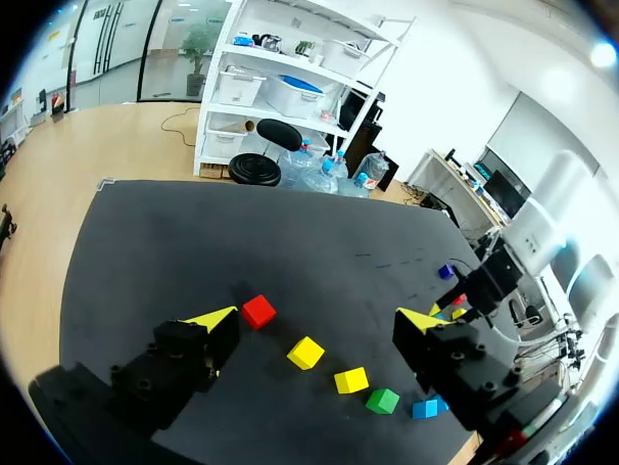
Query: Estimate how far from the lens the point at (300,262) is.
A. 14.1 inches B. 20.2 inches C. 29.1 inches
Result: A. 14.1 inches
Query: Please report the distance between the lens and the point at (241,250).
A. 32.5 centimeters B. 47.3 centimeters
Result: A. 32.5 centimeters
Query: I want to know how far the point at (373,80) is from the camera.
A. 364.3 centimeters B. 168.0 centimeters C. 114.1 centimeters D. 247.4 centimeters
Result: B. 168.0 centimeters
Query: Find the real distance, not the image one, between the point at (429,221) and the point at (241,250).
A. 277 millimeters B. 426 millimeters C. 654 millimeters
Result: C. 654 millimeters
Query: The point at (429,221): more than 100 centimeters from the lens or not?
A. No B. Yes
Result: A. No
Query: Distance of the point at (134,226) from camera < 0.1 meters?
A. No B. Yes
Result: A. No
